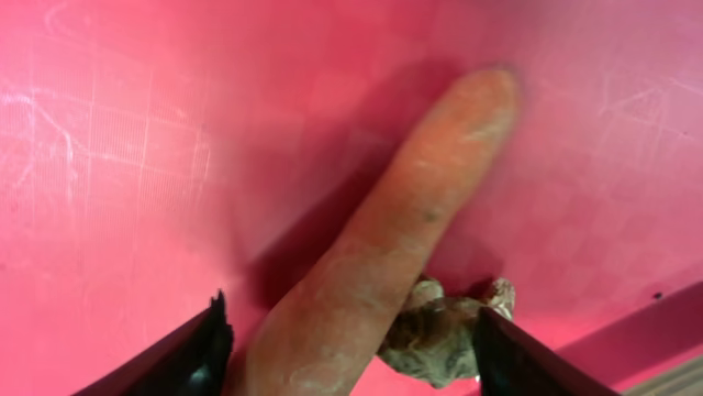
sideways offset of the orange carrot at (325, 326) from fingertips ... left 0.5 centimetres
the orange carrot at (325, 326) camera range ... 8.3 centimetres
